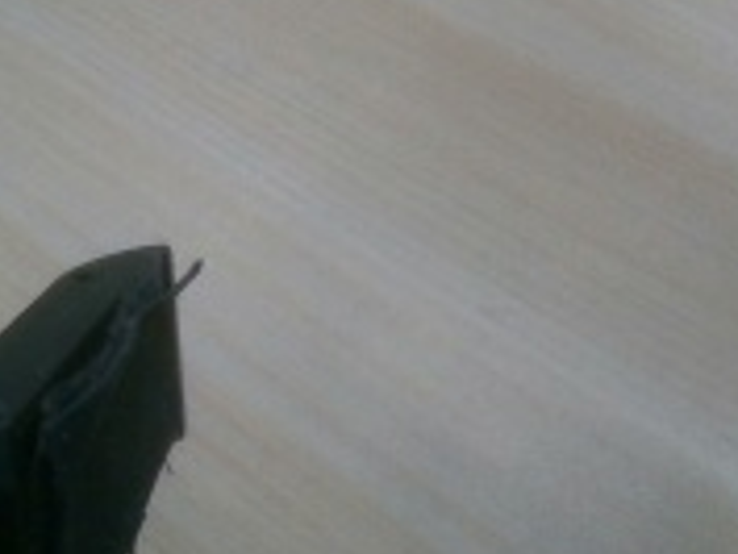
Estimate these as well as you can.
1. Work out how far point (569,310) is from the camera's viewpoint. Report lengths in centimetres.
14.5 centimetres.
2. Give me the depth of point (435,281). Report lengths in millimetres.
151 millimetres.
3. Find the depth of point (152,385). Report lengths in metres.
0.087 metres.
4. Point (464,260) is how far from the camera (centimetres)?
15.2 centimetres.
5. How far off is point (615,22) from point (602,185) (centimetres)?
3.8 centimetres.
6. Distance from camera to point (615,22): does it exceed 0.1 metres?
Yes.
